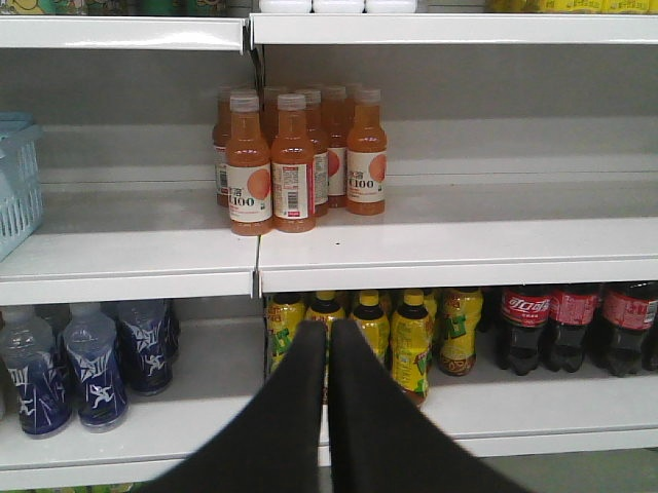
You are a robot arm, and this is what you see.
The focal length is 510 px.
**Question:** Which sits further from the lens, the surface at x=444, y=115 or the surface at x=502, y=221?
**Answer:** The surface at x=444, y=115

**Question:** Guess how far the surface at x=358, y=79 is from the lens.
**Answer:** 91.9 centimetres

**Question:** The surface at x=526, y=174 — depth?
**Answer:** 100.3 centimetres

